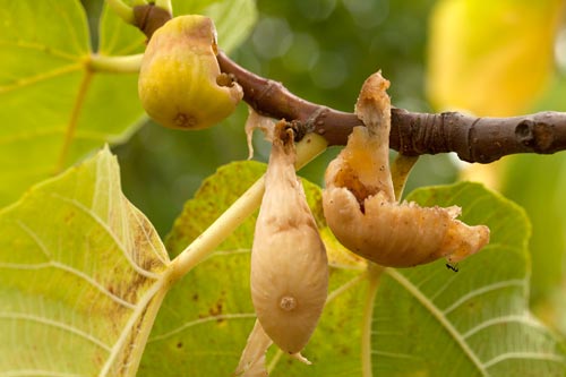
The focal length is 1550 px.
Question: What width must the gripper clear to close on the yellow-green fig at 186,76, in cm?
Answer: approximately 4.2 cm

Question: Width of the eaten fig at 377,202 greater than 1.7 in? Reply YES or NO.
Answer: YES

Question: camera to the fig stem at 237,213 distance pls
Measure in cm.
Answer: approximately 58.1 cm

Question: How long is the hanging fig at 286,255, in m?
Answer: approximately 0.079 m

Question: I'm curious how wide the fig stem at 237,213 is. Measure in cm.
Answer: approximately 0.7 cm

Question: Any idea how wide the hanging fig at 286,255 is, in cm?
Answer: approximately 2.5 cm

